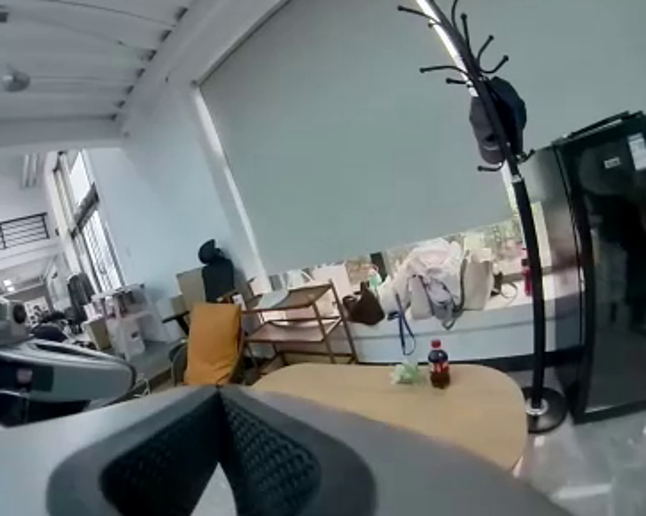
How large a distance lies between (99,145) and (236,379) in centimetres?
283.1

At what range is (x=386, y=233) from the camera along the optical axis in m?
1.757

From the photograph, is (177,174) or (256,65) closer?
(256,65)

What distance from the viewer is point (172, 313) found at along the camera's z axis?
2.601m

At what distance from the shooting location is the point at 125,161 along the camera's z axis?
2.444 metres

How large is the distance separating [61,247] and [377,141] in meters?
6.314

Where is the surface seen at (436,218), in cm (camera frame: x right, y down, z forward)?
(65.7, -21.9, 161.2)

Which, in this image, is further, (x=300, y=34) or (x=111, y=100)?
(x=111, y=100)

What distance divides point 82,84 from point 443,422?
10.487 ft

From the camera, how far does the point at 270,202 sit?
80.91 inches

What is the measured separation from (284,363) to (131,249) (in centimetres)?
245.6

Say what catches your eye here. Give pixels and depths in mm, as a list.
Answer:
- bottle [438,370]: 846 mm

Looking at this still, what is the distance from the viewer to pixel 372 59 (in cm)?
147.9

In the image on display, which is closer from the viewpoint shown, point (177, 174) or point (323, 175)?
point (323, 175)

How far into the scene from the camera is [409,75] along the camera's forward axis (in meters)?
1.433

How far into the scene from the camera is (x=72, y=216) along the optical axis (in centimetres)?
401.3

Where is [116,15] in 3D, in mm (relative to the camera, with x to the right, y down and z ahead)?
(-1266, -1779, 1133)

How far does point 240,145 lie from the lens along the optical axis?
2032 millimetres
